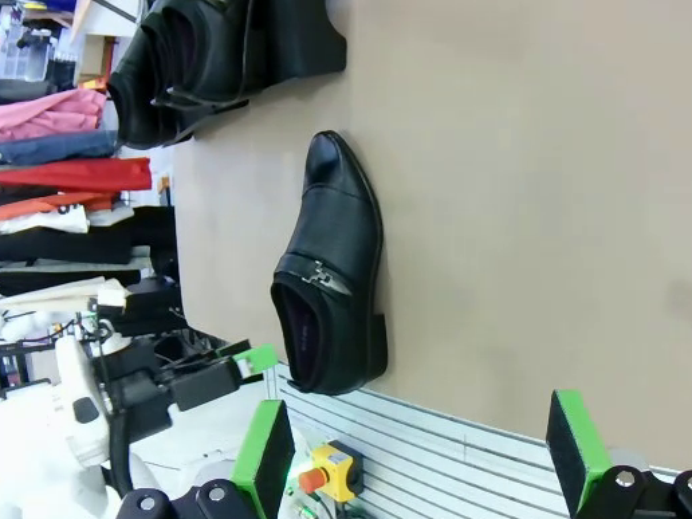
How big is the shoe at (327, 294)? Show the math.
Real span ≈ 27.1 cm
Edge pixels: (322, 133), (331, 393)
Span in the image = √((331 − 322)² + (393 − 133)²) = 260 px
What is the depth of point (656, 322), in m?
0.317
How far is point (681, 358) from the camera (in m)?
0.305
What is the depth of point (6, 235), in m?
1.371
